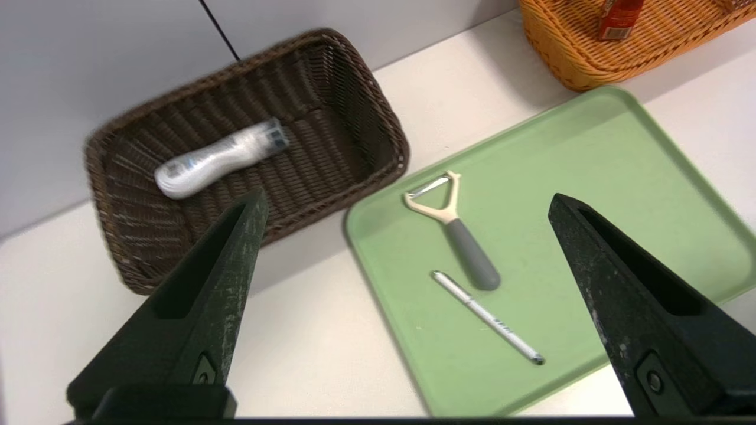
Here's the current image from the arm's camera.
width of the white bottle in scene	36 mm
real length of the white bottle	152 mm
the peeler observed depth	396 mm
